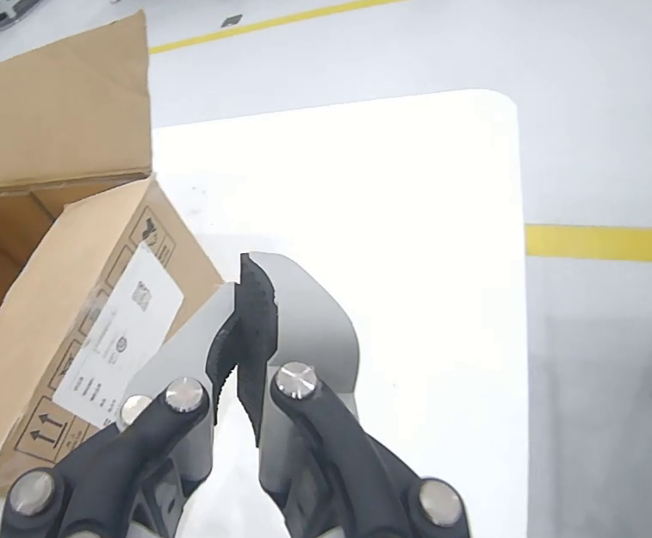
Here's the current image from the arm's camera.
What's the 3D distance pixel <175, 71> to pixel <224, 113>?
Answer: Approx. 65 centimetres.
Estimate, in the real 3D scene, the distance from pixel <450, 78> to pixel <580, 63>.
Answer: Approx. 41 centimetres.
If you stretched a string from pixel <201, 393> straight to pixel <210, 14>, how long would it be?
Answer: Approx. 303 centimetres.
